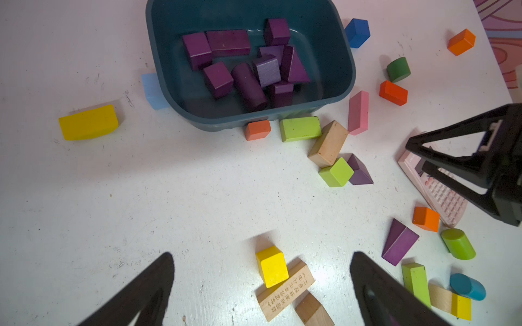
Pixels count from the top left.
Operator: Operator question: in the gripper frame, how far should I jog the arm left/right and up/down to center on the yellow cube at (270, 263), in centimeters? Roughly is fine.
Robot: 1 cm right / 11 cm down
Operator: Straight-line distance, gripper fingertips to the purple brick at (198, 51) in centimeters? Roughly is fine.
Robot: 24 cm
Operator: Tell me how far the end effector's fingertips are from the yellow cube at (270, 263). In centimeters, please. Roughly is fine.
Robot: 13 cm
